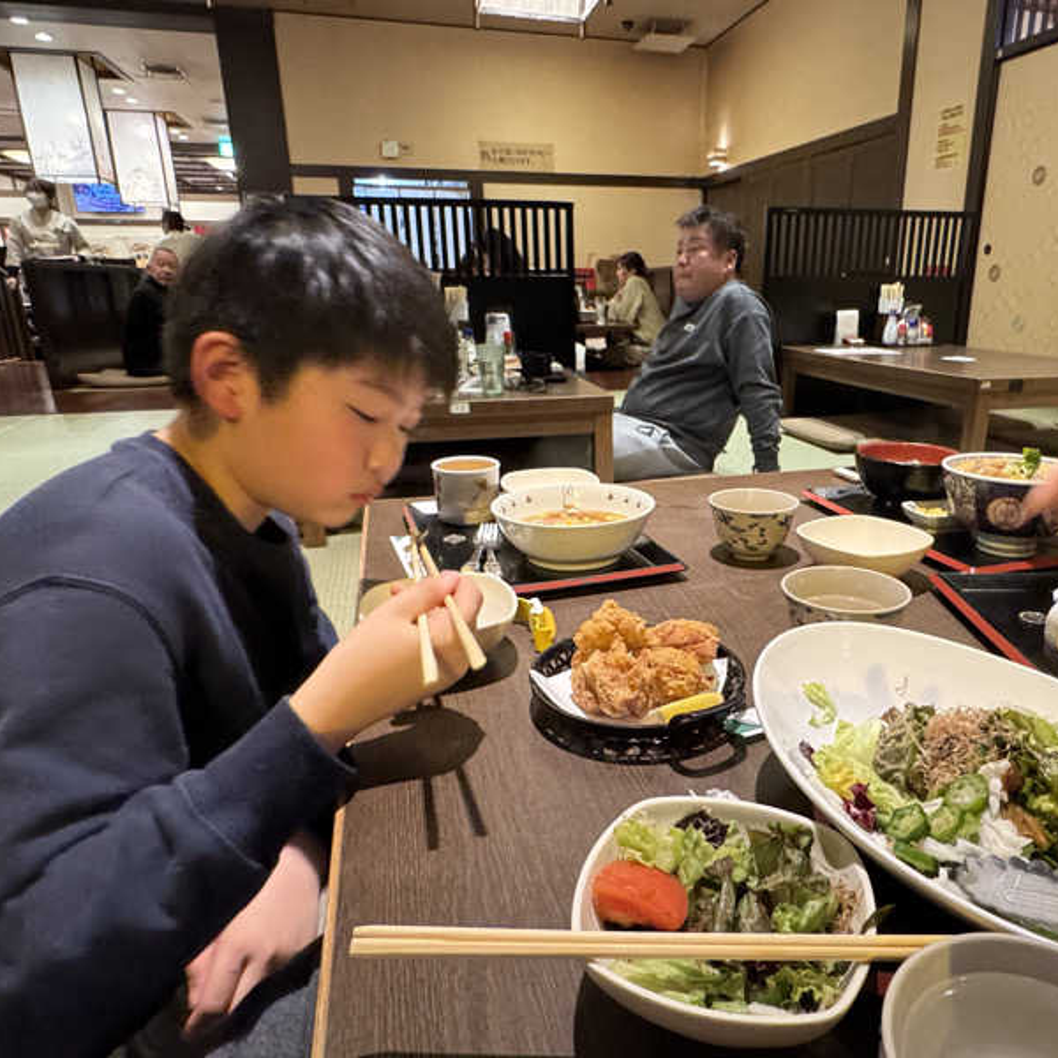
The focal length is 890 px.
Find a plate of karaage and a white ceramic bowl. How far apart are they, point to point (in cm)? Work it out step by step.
Plate of karaage: pixel (635, 669), depth ≈ 55.2 cm
White ceramic bowl: pixel (706, 1016), depth ≈ 32.5 cm
Gap in the image plane ≈ 9.5 cm
Depth gap = 55.2 − 32.5 = 22.7 cm
Straight-line distance = √(gap in the image plane² + depth gap²) = √(9.5² + 22.7²) = 24.6 cm
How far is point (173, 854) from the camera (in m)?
0.414
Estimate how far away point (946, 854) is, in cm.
40.5
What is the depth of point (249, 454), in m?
0.541
